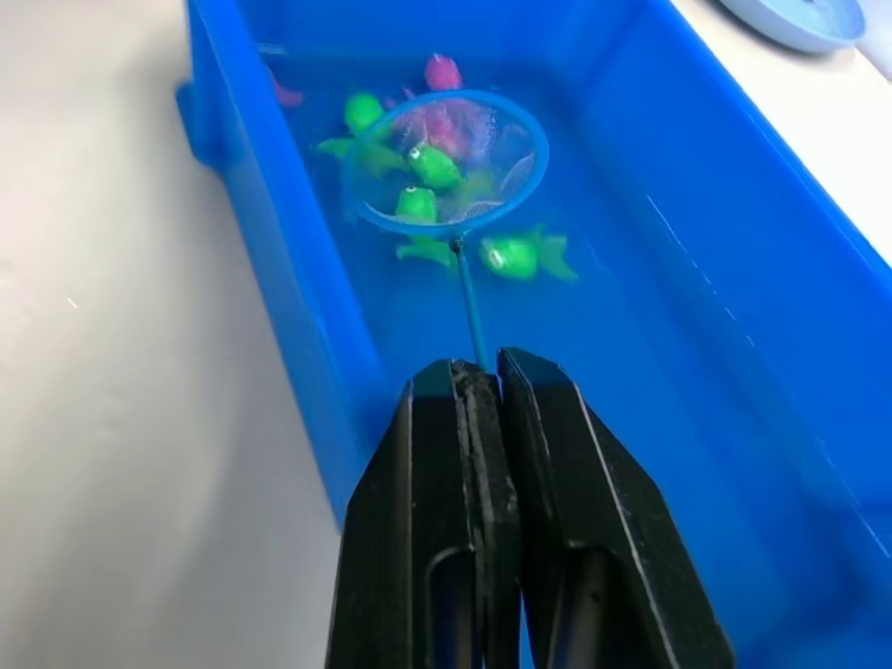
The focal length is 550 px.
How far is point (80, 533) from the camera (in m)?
0.141
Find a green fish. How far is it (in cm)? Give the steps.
Position in the image: (435, 167)
Endpoints: (419, 178), (448, 156)
Apparent size = sqrt((448 - 419)^2 + (178 - 156)^2) = 36 px
True size: about 1.3 cm
Depth = focal length * true size / apparent size = 550 * 1.3 / 36 = 19.9 cm
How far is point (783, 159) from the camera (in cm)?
20.9
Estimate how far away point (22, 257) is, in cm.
17.2
